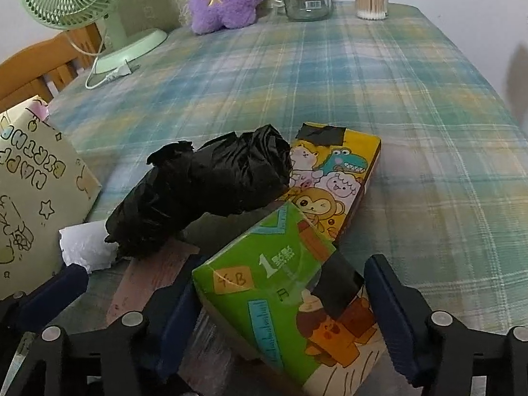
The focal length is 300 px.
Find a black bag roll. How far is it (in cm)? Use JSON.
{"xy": [203, 186], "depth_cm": 12.7}
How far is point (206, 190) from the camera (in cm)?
12.7
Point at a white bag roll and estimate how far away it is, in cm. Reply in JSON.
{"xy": [85, 246], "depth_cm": 15.4}
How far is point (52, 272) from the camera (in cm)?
14.9
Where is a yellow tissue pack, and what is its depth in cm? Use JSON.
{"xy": [331, 182], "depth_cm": 14.9}
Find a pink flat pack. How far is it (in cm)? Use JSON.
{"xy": [150, 277], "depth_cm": 14.1}
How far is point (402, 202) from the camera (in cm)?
16.3
